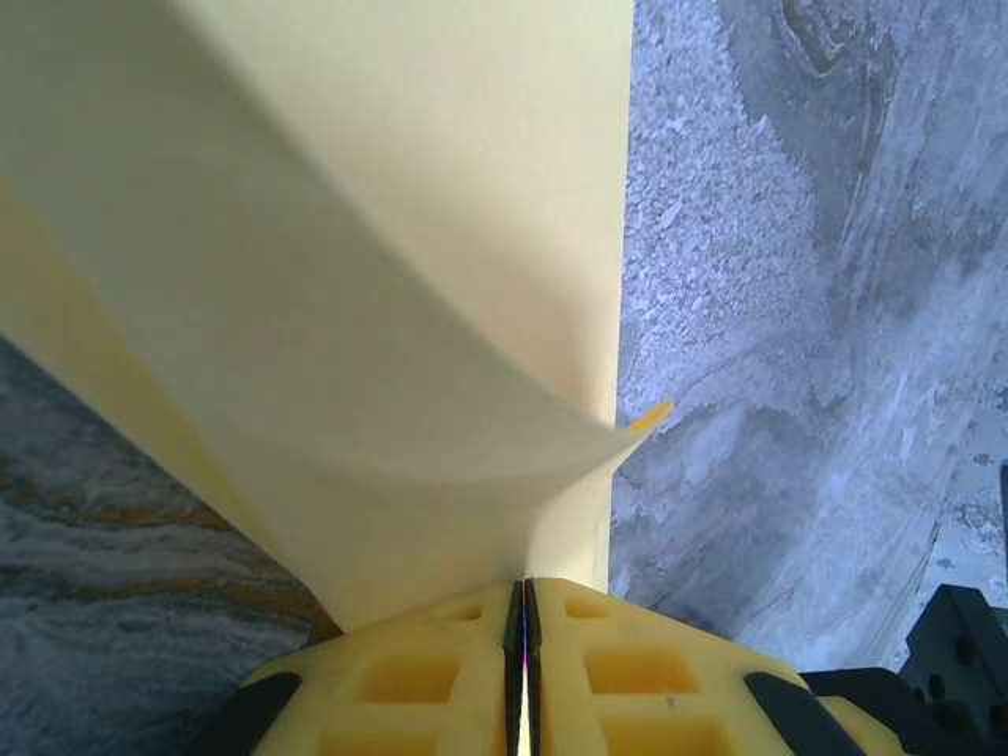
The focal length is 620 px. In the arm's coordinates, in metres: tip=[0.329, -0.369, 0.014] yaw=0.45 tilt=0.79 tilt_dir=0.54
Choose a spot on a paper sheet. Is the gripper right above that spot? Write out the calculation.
Paper sheet: at (309, 235)
Going straight down, the gripper lands at: (506, 601)
Gap right in the picture ≈ -0.025 m
Gap up in the picture ≈ 0.059 m
Picture right, in the arm's axes = (cos(yaw), sin(yaw)) = (cos(0.45), sin(0.45)) = (0.900, 0.435)
Picture up, in the arm's axes = (-sin(yaw), cos(yaw)) = (-0.435, 0.900)
Move = gap right * picture right + gap up * picture up = -0.025 * (0.900, 0.435) + 0.059 * (-0.435, 0.900) = (-0.048, 0.042) m
Goal = tip + move = (0.329, -0.369) + (-0.048, 0.042) = (0.281, -0.327) m
Distance to move = sqrt((-0.048)^2 + 0.042^2) = 0.064 m
Lined up (within 0.02 m)? 0.064 >= 0.02, so no
